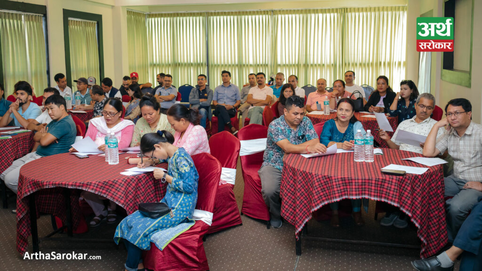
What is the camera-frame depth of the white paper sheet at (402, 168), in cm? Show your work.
Edge pixels: (384, 167), (425, 171)
True size across the line of sight ≈ 30.7 cm
Size in the image = √((425 - 384)² + (171 - 167)²) = 41 px
Focal length ≈ 420 px
Distance = focal length × true size / size in the image = 420 × 30.7 / 41 = 314.5 cm
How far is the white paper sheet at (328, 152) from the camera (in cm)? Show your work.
Edge pixels: (302, 156), (336, 145)
True size across the line of sight ≈ 30.7 cm
Size in the image = √((336 - 302)² + (156 - 145)²) = 36 px
Distance = focal length × true size / size in the image = 420 × 30.7 / 36 = 358.2 cm
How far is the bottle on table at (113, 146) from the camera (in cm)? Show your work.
Edge pixels: (112, 132), (113, 164)
True size across the line of sight ≈ 26.7 cm
Size in the image = √((113 - 112)² + (164 - 132)²) = 32 px
Distance = focal length × true size / size in the image = 420 × 26.7 / 32 = 350.4 cm
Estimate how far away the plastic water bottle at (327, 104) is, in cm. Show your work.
Edge pixels: (326, 95), (326, 114)
True size across the line of sight ≈ 28.6 cm
Size in the image = 114 - 95 = 19 px
Distance = focal length × true size / size in the image = 420 × 28.6 / 19 = 632.2 cm
